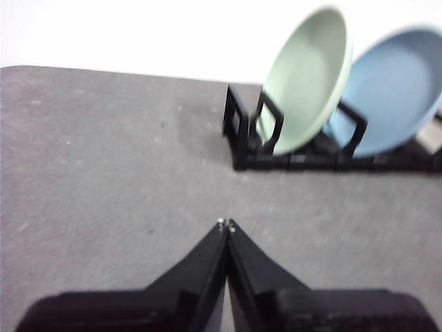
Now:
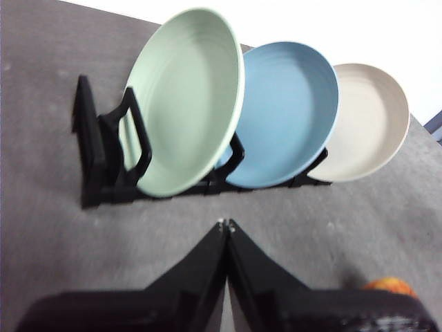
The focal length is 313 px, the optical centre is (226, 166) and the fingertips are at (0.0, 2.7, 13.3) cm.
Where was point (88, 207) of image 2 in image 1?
[237, 170]
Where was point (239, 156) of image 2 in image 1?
[362, 128]
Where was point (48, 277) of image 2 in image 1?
[213, 200]
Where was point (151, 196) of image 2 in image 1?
[285, 163]
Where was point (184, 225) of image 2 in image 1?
[317, 187]
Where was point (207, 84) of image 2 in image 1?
[324, 67]
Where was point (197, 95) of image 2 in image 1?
[316, 79]
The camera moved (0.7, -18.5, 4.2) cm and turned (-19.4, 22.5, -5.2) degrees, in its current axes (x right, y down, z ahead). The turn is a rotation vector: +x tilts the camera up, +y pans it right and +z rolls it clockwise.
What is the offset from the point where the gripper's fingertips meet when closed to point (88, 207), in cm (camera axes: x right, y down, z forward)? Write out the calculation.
Match in image 1: (237, 170)
Lens distortion: small
Corrected for the turn = (237, 170) rotated by (19.4, -22.5, 5.2) degrees = (110, 50)
Shift in y = 50 - 207 = -157 px
Pixels from centre = 50 - 166 = -116 px
Depth = (focal length · move down - pixels from centre · move ahead) / shift = (313 · (-18.5) - (-116) · 4.2) / (-157) = (-5790.5 - (-487.2)) / (-157) = -5303.3 / (-157) = 33.8 cm
Right of the camera ≈ -14.8 cm
Down from the camera ≈ 4.3 cm
From the fingertips = (right, down, depth) - fingertips = (-14.8, 4.3, 33.8) - (0.0, 2.7, 13.3) = (-14.8, 1.6, 20.5) cm
Would the fingertips close on that exact spot? no
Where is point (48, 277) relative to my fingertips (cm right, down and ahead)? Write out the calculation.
Match in image 1: (213, 200)
Lens distortion: small
Corrected for the turn = (213, 200) rotated by (19.4, -22.5, 5.2) degrees = (80, 81)
Shift in y = 81 - 277 = -196 px
Pixels from centre = 81 - 166 = -85 px
Depth = (focal length · move down - pixels from centre · move ahead) / shift = (313 · (-18.5) - (-85) · 4.2) / (-196) = (-5790.5 - (-357)) / (-196) = -5433.5 / (-196) = 27.7 cm
Right of the camera ≈ -15.6 cm
Down from the camera ≈ 9.7 cm
From the fingertips = (right, down, depth) - fingertips = (-15.6, 9.7, 27.7) - (0.0, 2.7, 13.3) = (-15.6, 7.0, 14.4) cm
Would the fingertips close on that exact spot? no
